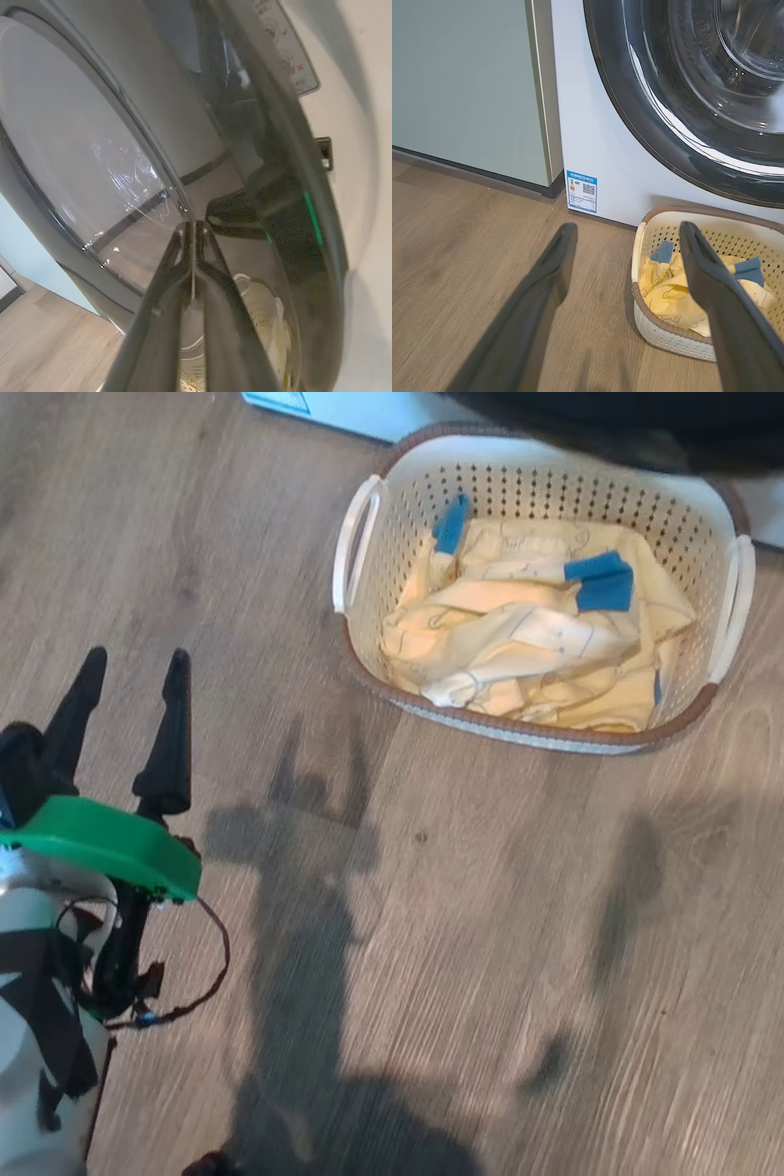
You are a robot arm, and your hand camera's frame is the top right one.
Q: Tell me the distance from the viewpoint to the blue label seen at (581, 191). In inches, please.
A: About 23.0 inches.
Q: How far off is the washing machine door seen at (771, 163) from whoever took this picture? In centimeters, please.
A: About 33.6 centimeters.
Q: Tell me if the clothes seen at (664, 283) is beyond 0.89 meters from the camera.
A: No.
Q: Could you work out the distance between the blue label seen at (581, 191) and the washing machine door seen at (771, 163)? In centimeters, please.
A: About 36.7 centimeters.
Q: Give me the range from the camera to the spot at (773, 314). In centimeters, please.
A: About 42.8 centimeters.
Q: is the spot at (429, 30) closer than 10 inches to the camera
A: No.
